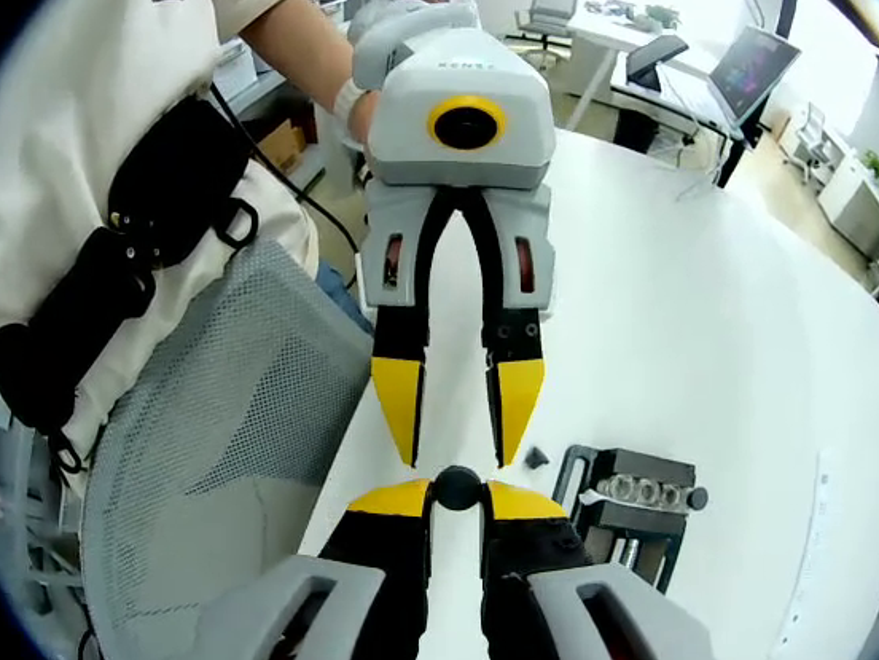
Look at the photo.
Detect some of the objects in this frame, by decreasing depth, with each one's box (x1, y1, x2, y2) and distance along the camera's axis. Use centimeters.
1. cardboard box: [258, 120, 306, 174], 129.6 cm
2. white desk: [610, 53, 744, 140], 42.9 cm

